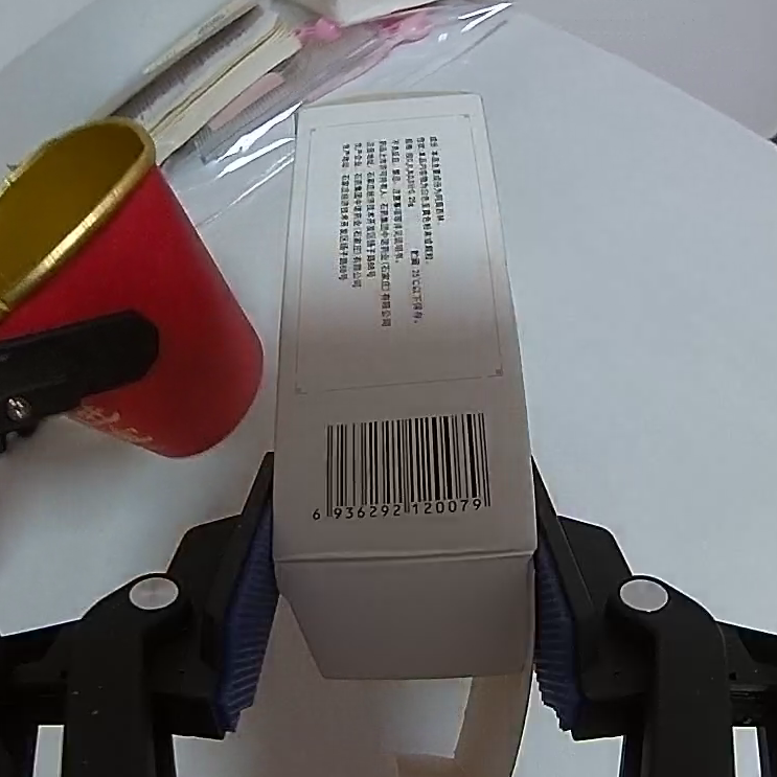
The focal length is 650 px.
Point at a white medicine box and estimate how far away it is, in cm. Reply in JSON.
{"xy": [403, 357], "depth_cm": 10.7}
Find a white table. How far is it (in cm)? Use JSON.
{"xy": [758, 336], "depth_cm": 21.9}
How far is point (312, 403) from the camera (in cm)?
10.6
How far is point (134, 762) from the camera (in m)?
0.048
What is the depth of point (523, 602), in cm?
9.8
